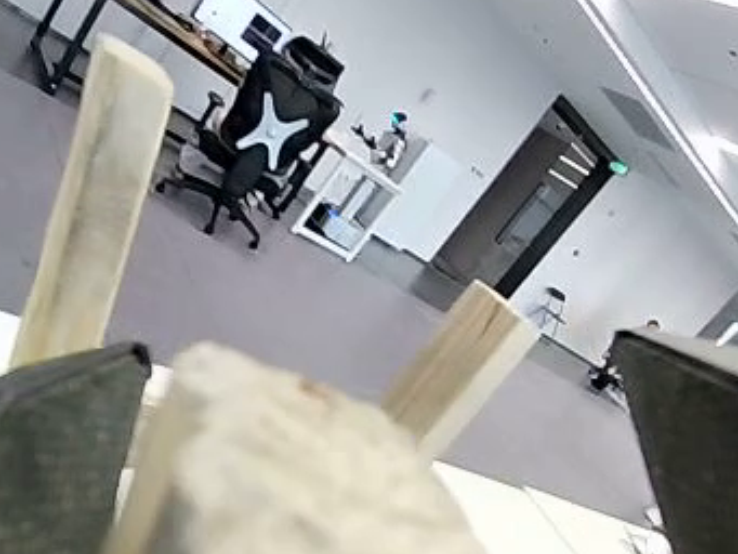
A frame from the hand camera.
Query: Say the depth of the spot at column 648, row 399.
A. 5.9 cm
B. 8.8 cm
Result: B
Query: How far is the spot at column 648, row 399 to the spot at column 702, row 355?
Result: 1.2 cm
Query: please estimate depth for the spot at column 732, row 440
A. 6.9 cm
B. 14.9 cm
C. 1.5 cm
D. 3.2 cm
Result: A
